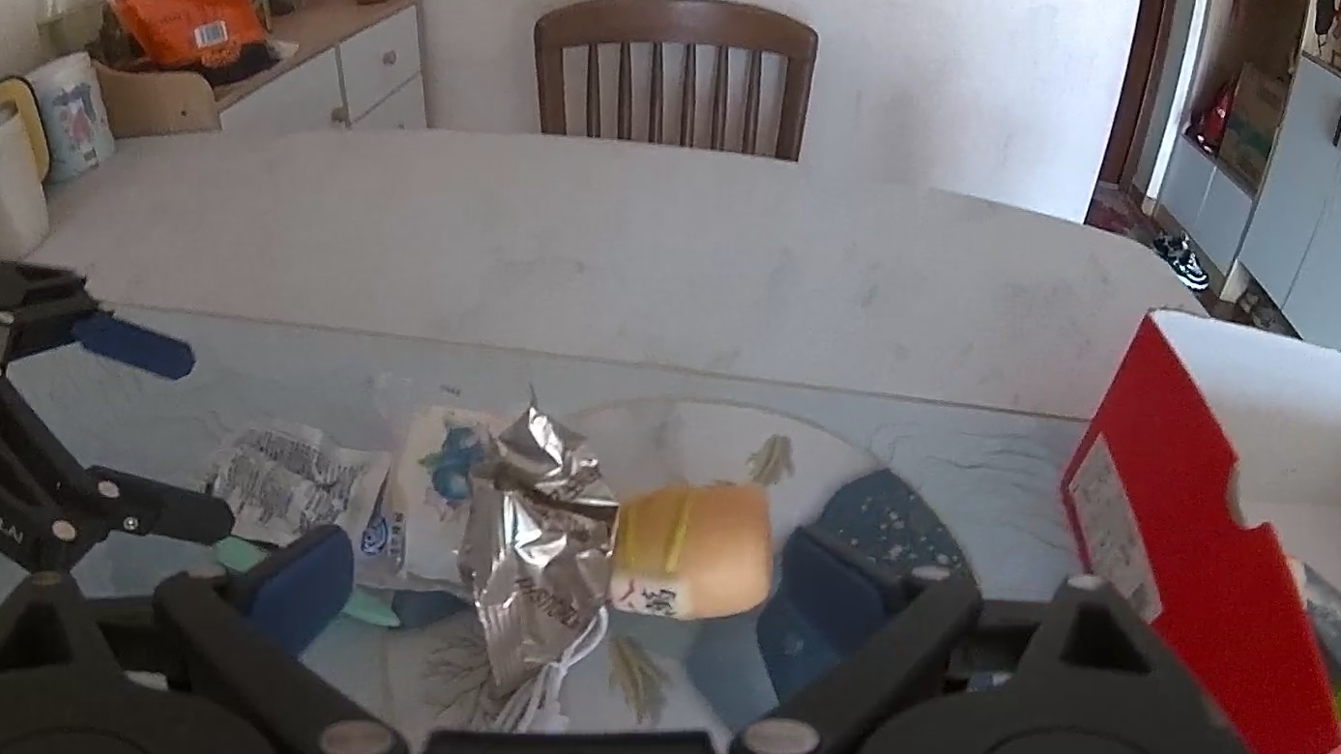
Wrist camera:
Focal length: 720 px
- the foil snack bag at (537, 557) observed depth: 21 cm.
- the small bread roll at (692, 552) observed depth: 24 cm.
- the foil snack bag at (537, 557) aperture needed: 5 cm.
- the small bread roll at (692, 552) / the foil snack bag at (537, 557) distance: 6 cm.
